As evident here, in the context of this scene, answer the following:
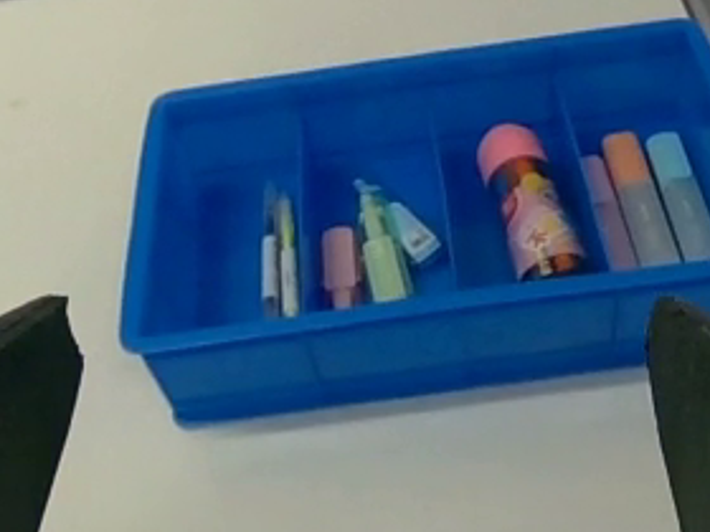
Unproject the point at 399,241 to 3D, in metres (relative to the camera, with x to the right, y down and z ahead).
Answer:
(0.027, -0.015, 0.607)

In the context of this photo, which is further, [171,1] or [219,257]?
[171,1]

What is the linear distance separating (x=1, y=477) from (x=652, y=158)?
1.815ft

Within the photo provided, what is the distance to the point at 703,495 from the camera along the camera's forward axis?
0.123 meters

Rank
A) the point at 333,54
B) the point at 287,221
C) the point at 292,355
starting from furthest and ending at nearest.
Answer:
the point at 333,54 → the point at 287,221 → the point at 292,355

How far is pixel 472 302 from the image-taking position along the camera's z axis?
49.0cm

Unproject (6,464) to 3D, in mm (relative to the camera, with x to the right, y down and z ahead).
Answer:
(-43, 24, 127)

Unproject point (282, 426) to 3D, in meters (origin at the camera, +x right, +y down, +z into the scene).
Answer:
(-0.039, 0.088, 0.562)

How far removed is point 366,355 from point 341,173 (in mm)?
175

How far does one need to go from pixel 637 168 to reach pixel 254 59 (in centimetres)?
31.0

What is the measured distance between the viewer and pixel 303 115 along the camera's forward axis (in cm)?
63.4

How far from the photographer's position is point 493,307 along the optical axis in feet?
1.619

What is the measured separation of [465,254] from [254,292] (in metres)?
0.131

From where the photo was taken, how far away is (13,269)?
663mm

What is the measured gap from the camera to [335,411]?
1.844ft

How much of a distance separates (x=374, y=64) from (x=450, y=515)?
10.74 inches

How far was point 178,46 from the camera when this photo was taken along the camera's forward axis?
0.784 metres

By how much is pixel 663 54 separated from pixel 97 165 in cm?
39.5

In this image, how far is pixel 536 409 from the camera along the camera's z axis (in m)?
0.544

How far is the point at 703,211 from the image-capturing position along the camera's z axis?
0.585 meters

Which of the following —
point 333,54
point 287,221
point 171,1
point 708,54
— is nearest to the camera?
point 708,54

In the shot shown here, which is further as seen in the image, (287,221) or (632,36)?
(287,221)

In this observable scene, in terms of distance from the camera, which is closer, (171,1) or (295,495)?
(295,495)
